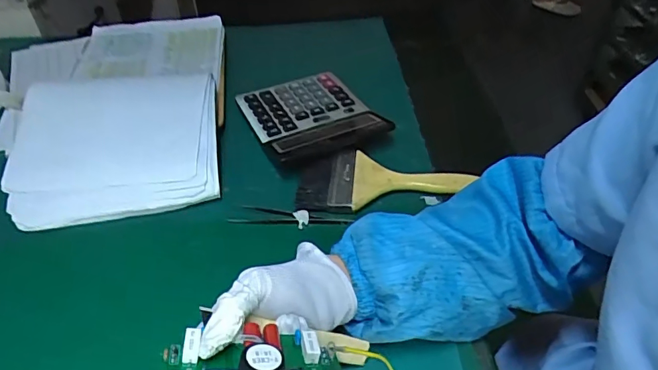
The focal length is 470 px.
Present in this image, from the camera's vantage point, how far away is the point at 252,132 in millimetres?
587

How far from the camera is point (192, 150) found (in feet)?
1.710

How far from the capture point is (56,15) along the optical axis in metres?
1.295

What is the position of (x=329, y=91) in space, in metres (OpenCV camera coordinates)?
(0.000, -0.126, 0.636)

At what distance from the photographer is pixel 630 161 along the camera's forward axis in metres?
0.296

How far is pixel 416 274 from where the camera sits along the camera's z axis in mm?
360

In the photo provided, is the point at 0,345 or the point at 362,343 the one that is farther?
the point at 0,345

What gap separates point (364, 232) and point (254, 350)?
0.472ft

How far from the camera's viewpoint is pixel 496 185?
1.396 ft

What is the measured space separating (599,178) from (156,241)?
0.418m

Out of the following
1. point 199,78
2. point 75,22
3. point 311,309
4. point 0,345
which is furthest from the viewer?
point 75,22

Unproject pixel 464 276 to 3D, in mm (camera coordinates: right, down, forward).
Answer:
(106, 72, 368)

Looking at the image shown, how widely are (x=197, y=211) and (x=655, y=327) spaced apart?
40.7 cm

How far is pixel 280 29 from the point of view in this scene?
0.844m

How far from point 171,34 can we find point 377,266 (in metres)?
0.589

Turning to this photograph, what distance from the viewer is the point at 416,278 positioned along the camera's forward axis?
358 millimetres

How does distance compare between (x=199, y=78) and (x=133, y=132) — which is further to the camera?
(x=199, y=78)

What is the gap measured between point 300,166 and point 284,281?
20.5 centimetres

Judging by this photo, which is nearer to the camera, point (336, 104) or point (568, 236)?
point (568, 236)

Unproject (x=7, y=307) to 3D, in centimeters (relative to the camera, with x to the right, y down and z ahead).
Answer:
(-32.3, 12.3, 47.5)

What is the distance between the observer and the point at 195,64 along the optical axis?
732 millimetres

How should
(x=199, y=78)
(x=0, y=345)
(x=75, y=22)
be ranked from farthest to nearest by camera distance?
(x=75, y=22)
(x=199, y=78)
(x=0, y=345)

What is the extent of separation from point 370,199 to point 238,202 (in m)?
0.142
